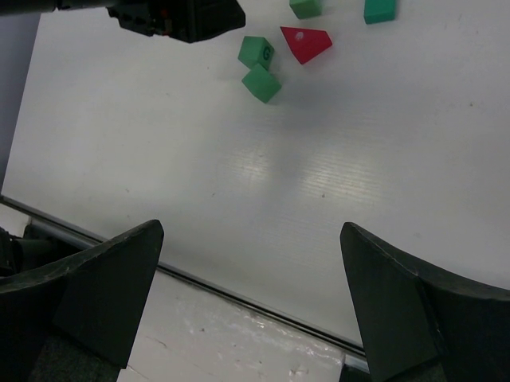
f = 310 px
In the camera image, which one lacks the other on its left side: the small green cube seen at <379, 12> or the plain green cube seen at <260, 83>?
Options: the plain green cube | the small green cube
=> the plain green cube
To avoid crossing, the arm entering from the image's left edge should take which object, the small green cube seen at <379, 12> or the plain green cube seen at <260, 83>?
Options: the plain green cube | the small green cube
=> the plain green cube
